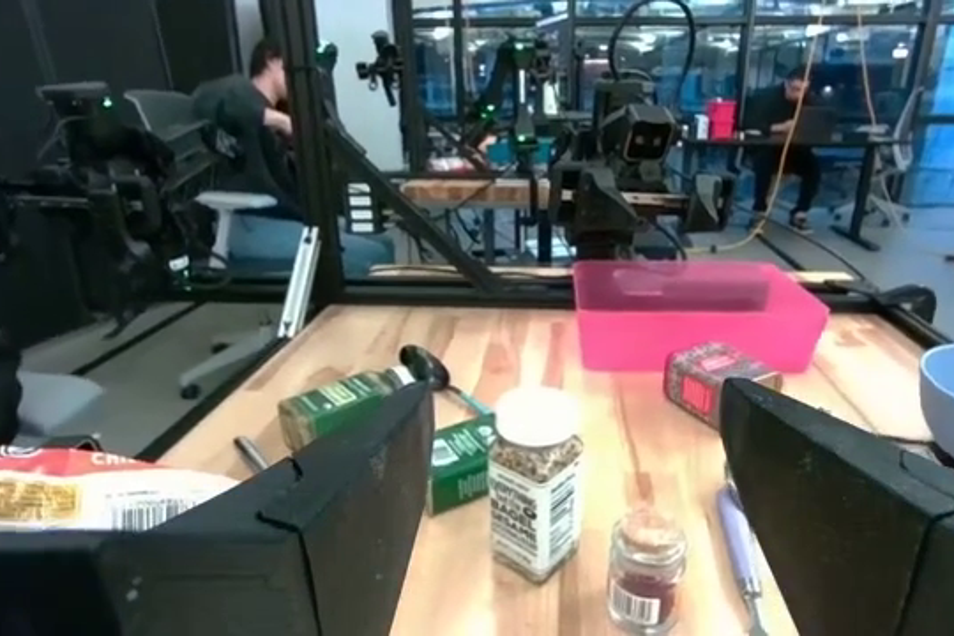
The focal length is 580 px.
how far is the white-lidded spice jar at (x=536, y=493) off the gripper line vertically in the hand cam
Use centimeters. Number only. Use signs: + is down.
14.4
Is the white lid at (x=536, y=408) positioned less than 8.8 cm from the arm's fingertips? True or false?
False.
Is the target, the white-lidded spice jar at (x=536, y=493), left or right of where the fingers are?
left
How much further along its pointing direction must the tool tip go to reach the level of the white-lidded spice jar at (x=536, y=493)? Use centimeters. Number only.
16.2
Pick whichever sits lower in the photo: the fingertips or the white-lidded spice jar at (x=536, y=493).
The white-lidded spice jar at (x=536, y=493).
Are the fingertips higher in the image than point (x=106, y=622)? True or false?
True.
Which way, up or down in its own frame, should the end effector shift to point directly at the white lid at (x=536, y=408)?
down
